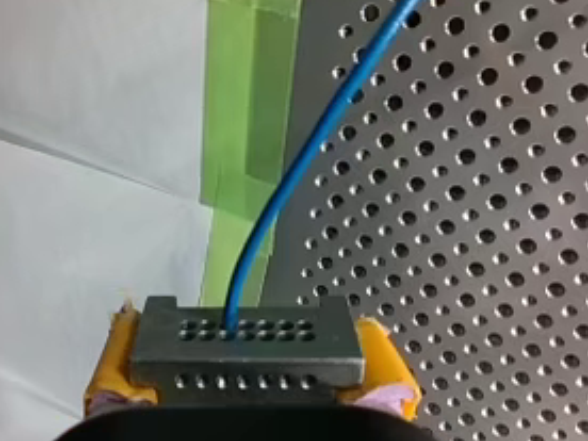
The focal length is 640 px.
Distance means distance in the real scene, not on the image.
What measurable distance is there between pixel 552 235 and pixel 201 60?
0.206m

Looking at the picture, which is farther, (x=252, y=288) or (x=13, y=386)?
(x=13, y=386)

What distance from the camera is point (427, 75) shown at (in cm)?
32.2

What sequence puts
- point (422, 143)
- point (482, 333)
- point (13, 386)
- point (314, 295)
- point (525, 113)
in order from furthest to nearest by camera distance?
1. point (13, 386)
2. point (314, 295)
3. point (482, 333)
4. point (422, 143)
5. point (525, 113)

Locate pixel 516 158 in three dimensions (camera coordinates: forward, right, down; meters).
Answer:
(0.326, 0.108, -0.030)

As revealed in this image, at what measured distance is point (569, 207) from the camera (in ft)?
1.076

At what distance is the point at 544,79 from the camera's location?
1.010 feet

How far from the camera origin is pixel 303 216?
1.224 ft

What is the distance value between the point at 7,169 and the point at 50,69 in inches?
3.47

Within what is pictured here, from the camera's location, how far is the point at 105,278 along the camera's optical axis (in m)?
0.449

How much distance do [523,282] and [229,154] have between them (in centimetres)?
17.5

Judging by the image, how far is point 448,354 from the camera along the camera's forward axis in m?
0.386

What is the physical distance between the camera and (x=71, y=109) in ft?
1.304

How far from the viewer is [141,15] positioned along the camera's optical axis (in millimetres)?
355

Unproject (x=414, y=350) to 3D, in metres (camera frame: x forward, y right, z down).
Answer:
(0.390, 0.072, 0.078)

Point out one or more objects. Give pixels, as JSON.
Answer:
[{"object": "blue cable", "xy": [303, 160]}, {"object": "dark grey connector", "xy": [248, 341]}]

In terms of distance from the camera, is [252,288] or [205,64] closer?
[205,64]

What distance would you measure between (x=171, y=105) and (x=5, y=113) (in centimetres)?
13.0
